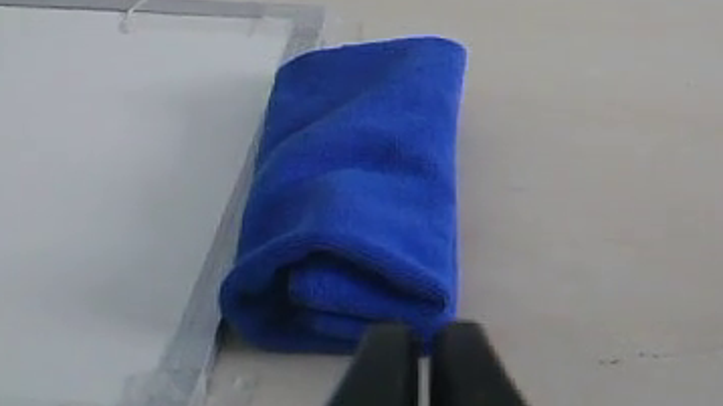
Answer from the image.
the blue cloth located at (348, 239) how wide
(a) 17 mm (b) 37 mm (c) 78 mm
(c)
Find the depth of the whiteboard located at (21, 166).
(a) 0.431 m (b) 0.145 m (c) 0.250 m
(a)
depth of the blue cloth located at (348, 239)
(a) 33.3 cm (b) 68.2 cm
(a)
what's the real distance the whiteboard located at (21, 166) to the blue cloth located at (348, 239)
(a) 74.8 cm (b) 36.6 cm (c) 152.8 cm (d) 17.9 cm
(d)
